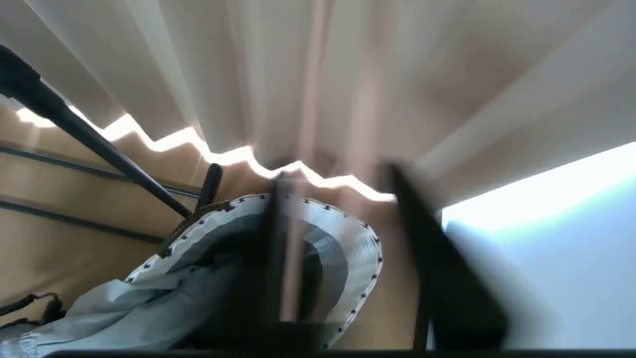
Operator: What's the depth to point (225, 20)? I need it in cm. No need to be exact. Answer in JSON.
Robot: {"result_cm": 56}
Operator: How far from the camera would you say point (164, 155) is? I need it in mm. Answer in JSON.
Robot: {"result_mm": 1035}
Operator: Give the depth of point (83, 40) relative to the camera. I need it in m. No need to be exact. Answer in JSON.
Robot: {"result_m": 0.67}
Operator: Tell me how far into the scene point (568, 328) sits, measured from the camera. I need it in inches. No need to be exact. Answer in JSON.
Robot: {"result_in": 22}
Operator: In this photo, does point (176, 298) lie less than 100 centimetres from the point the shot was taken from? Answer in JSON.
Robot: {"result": true}
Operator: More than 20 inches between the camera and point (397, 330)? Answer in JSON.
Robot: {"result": true}
